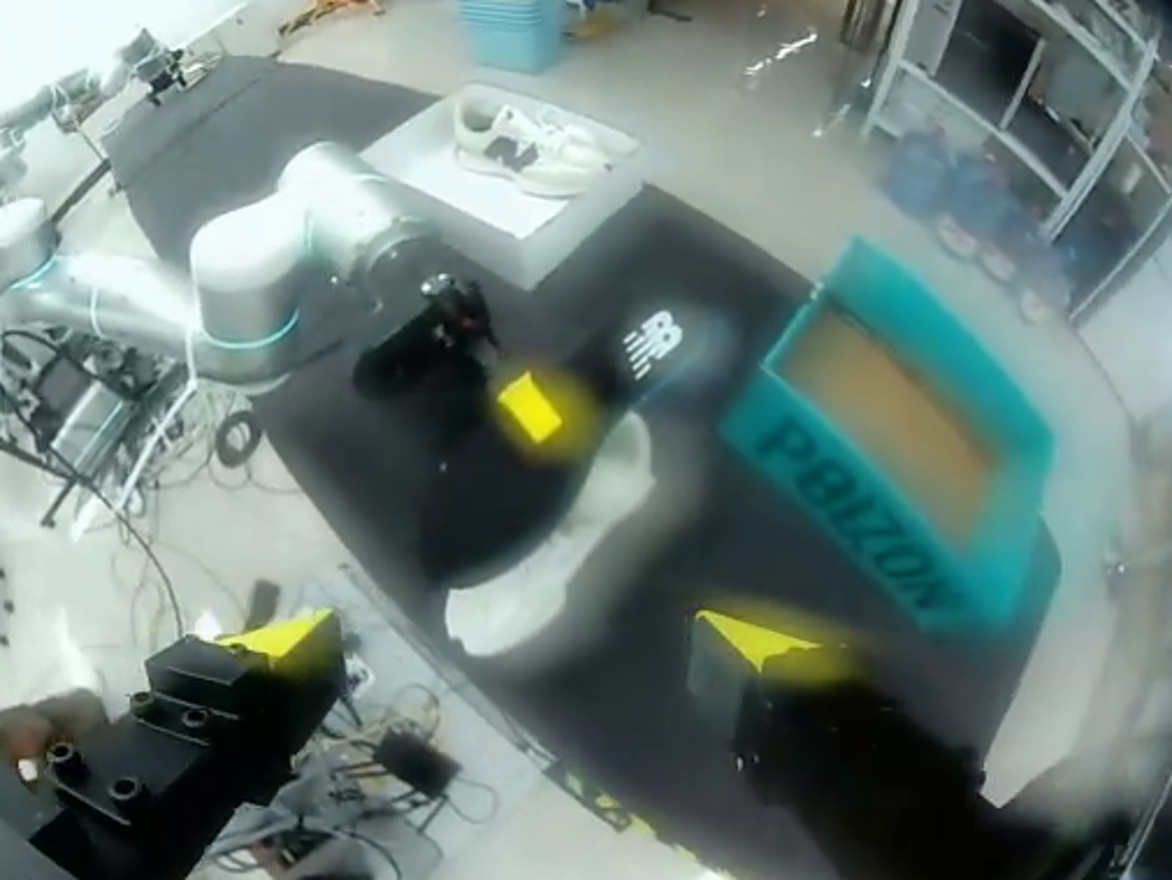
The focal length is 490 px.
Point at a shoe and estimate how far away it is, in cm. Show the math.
Pixel: (551, 563)
Edge pixels: (462, 647), (651, 455)
Size in pixels = √((651 - 462)² + (647 - 455)²) = 269 px
Physical size ≈ 27.2 cm
Depth = focal length · physical size / size in pixels = 490 · 27.2 / 269 = 49.5 cm
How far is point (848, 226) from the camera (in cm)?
160.4
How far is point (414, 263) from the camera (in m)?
0.341
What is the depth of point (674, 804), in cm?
41.8
